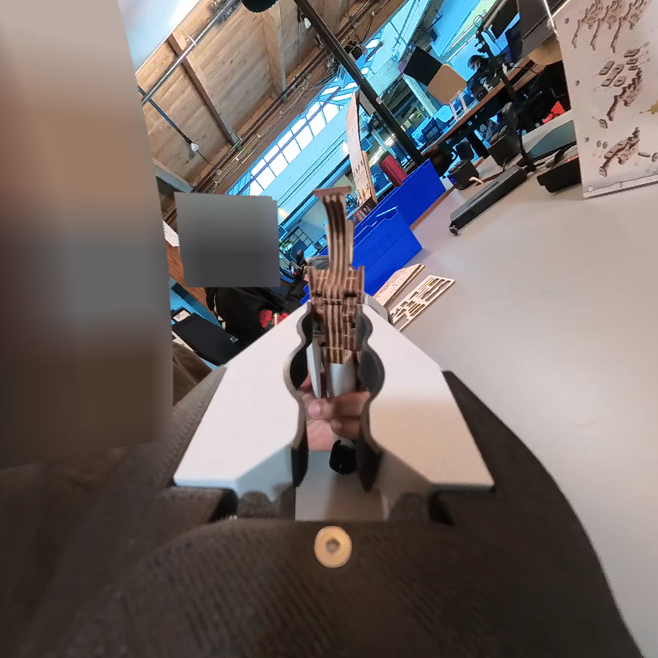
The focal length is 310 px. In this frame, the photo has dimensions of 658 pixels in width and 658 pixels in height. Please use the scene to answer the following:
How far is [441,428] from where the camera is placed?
0.07 m

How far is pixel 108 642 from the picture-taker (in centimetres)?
4.0

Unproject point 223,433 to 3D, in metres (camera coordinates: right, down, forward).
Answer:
(-0.025, 0.025, 0.073)

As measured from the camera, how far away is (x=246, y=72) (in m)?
4.75

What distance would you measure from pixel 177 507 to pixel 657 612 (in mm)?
156

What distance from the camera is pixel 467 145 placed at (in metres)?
0.76

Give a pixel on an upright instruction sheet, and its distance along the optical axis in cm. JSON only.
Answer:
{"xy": [623, 78], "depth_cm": 25.3}

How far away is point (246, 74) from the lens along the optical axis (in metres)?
4.82

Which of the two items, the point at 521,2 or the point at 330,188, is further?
the point at 521,2

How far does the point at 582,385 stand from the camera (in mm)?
175

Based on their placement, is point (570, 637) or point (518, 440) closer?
point (570, 637)

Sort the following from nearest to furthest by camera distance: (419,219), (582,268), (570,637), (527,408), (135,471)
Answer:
(570,637) < (135,471) < (527,408) < (582,268) < (419,219)

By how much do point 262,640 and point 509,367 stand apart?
237mm

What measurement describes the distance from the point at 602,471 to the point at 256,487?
0.16m

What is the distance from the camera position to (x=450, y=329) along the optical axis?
0.33 metres

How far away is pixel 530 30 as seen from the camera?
33.2 cm

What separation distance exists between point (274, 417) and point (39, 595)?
152mm

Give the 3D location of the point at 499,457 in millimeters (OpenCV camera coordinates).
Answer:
(38, 29, 67)
